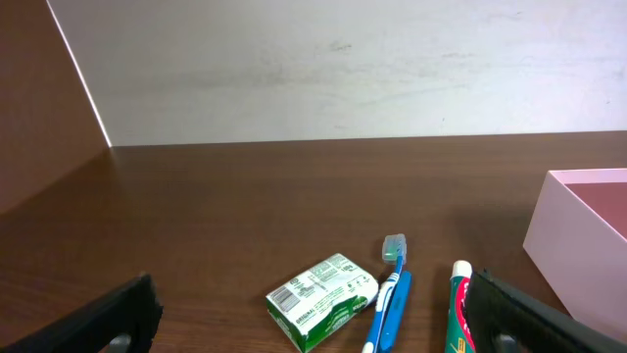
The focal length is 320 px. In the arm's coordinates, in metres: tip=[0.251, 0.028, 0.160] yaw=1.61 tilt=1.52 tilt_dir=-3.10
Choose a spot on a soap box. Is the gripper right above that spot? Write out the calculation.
Soap box: pixel (323, 298)
Where the gripper would land: below the picture
Gap right in the picture ≈ -0.004 m
Gap up in the picture ≈ 0.111 m
Picture right, in the arm's axes = (cos(yaw), sin(yaw)) = (cos(1.61), sin(1.61)) = (-0.039, 0.999)
Picture up, in the arm's axes = (-sin(yaw), cos(yaw)) = (-0.999, -0.039)
Move = gap right × picture right + gap up × picture up = -0.004 × (-0.039, 0.999) + 0.111 × (-0.999, -0.039) = (-0.111, -0.008) m
Goal = tip + move = (0.251, 0.028) + (-0.111, -0.008) = (0.140, 0.020) m
Distance to move = √((-0.111)² + (-0.008)²) = 0.111 m
Lined up (within 0.02 m)? 0.111 ≥ 0.02, so no
